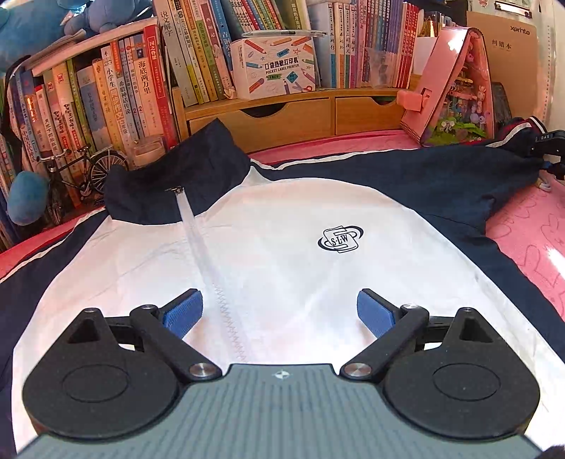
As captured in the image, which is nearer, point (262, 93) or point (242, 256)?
point (242, 256)

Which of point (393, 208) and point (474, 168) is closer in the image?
point (393, 208)

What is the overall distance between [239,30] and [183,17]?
9.6 cm

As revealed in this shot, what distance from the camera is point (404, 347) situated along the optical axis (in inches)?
2.70

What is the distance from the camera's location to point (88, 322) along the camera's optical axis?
0.073m

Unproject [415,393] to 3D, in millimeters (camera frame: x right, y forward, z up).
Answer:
(30, 46, -37)

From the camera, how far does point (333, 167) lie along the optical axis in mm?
305

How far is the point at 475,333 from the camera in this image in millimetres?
71

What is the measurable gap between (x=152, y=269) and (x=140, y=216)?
8.2 centimetres

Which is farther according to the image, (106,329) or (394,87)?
(394,87)

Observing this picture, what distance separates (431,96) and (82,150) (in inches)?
22.29

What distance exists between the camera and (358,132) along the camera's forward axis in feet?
1.453

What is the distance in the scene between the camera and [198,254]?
20.6 centimetres

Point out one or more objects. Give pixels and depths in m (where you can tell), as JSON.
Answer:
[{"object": "jacket", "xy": [283, 226], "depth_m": 0.225}, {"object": "pink towel", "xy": [530, 240]}]

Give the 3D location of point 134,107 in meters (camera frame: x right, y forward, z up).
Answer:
(-0.213, 0.309, 0.175)

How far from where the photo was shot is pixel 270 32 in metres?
0.299

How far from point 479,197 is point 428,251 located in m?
0.125

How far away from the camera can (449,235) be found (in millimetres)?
200
